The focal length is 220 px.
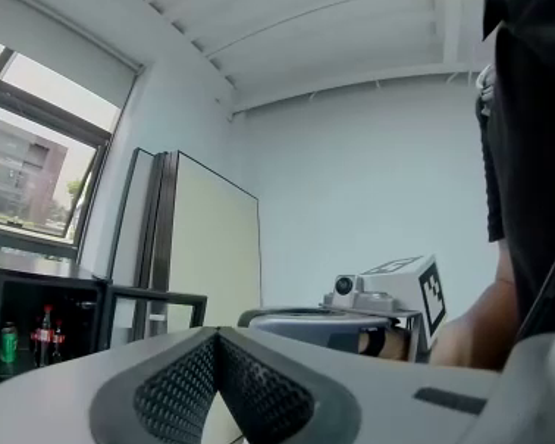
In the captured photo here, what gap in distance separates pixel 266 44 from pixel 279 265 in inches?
69.50

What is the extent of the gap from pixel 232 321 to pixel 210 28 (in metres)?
2.179

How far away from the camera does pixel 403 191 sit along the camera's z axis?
1.494 meters

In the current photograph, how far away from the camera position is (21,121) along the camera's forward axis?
71.2 centimetres

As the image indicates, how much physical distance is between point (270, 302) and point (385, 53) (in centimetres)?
212.6

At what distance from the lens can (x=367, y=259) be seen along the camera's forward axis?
1.478 m

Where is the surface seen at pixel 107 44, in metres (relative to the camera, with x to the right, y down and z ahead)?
(-1.139, -1.346, 1.048)

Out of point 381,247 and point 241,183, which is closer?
point 381,247

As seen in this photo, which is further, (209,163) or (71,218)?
(209,163)

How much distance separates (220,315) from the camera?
47.95 inches

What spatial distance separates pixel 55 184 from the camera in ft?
3.229

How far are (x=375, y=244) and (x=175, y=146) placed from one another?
1.566 m

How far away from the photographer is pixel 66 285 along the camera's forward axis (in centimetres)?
47.0

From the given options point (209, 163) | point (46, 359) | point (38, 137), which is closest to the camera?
point (46, 359)

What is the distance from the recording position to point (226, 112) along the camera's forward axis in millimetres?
2096

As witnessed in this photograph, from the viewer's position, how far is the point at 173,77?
145.6 centimetres

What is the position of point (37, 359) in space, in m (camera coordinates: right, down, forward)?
(-0.860, 0.543, 0.433)

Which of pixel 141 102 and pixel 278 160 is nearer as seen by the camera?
pixel 141 102

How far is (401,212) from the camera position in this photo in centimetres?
147.3

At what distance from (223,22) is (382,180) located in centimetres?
164.7

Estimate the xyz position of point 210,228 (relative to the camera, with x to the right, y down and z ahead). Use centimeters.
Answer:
(-39.3, 3.9, 127.4)

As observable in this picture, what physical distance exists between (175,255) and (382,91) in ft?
6.467

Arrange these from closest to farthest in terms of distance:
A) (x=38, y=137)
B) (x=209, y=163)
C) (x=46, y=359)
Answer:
(x=46, y=359), (x=38, y=137), (x=209, y=163)
